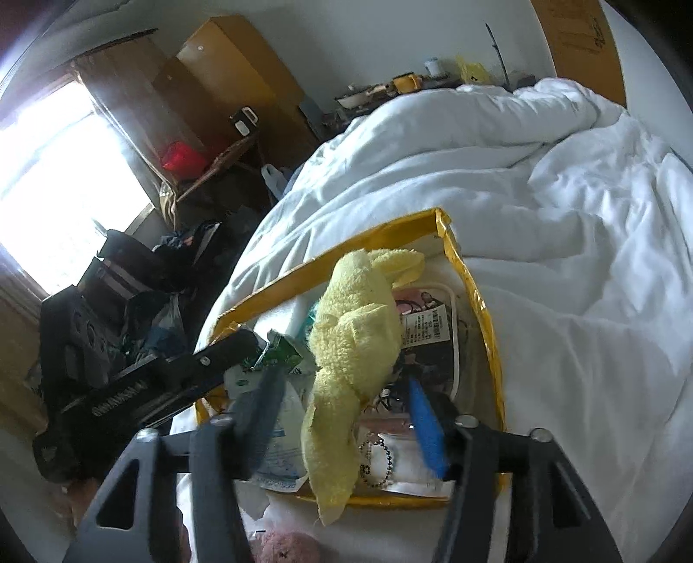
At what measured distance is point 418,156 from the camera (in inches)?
15.78

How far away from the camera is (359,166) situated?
16.97 inches

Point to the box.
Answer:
(481,295)

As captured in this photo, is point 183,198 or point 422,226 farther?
point 183,198

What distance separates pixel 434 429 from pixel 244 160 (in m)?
2.024

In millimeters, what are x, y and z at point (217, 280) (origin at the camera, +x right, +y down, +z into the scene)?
(-784, -107, 1539)

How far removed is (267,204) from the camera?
2111 millimetres

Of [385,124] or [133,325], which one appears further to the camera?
[133,325]

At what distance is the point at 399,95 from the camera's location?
142.4cm

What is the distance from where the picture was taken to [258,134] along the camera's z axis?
1750mm

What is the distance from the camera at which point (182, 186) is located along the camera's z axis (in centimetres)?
159.3

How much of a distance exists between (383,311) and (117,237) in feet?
4.776

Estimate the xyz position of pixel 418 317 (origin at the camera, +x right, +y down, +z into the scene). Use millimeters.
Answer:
(46, 12, 157)

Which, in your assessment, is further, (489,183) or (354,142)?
(354,142)

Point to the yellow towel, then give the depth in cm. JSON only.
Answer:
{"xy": [351, 346], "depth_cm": 11.7}

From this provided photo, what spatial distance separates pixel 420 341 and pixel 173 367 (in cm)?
13.5

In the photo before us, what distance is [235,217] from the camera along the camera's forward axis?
194.8 centimetres

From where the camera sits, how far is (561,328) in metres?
0.150

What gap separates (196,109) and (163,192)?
0.880 meters

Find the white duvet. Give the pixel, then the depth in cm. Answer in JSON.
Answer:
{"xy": [563, 259], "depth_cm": 24.6}
